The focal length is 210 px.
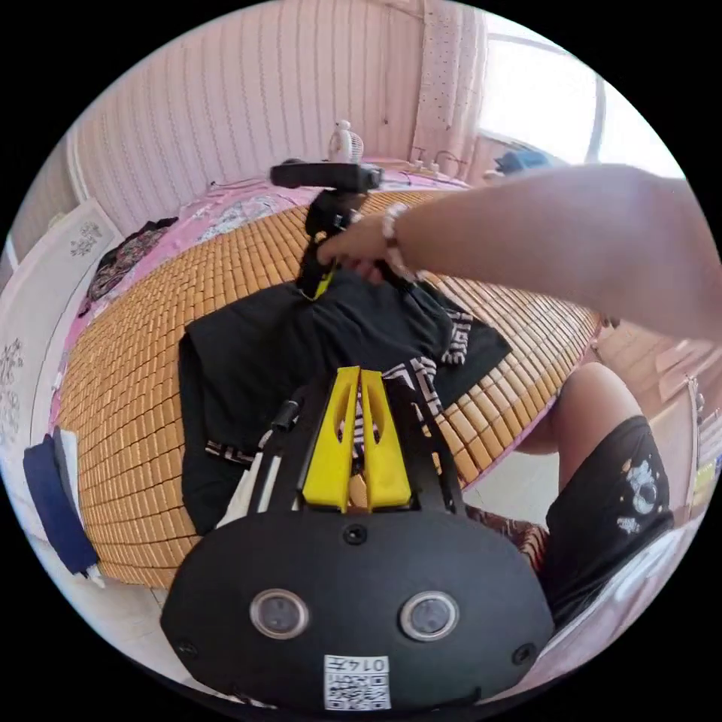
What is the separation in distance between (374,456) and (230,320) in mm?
351

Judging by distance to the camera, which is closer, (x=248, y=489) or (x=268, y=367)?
(x=248, y=489)

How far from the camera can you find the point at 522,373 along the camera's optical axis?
283 millimetres

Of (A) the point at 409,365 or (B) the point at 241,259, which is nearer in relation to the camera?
(A) the point at 409,365

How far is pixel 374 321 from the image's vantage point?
0.31 meters

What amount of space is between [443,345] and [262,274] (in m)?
0.39

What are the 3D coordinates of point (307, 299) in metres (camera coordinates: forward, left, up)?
(0.337, 0.095, 0.113)

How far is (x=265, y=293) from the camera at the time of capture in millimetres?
347

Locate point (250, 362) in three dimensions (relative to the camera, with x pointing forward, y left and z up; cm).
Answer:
(27.3, 16.0, 0.7)

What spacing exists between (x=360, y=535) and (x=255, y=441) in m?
0.23

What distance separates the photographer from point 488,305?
0.35 m

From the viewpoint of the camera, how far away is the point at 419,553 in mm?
39

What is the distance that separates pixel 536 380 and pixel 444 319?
18.7 cm

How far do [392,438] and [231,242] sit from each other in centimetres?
70.3

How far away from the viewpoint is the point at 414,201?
24.82 inches

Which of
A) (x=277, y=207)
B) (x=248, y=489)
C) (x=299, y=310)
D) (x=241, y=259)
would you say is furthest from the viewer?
(x=277, y=207)

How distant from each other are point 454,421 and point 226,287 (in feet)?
1.62

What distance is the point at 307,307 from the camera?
0.33 metres

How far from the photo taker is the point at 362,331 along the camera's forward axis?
303 millimetres

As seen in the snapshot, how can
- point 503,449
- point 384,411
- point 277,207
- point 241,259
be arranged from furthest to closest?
point 277,207 → point 241,259 → point 503,449 → point 384,411

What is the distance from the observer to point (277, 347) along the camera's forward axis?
0.942 ft

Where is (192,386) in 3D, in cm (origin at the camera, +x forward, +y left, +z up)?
(25.2, 25.5, -2.9)
